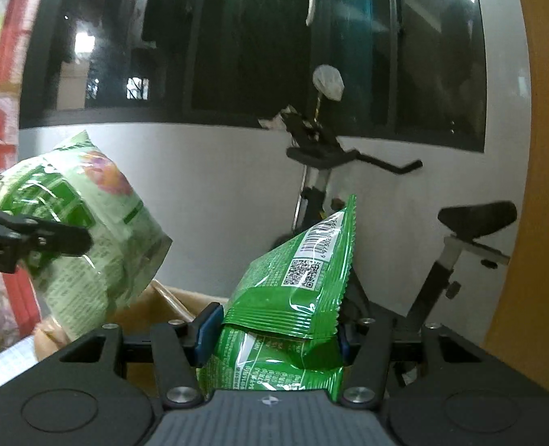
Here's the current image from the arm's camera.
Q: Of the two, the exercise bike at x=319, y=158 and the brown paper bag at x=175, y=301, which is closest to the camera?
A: the brown paper bag
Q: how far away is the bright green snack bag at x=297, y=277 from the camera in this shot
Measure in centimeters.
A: 11.9 centimeters
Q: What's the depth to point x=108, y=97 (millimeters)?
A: 1093 millimeters
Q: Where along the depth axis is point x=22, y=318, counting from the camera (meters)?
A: 0.623 meters
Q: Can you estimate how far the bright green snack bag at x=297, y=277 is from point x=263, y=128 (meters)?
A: 1.435 meters
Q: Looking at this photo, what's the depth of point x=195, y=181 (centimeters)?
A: 129.2 centimeters
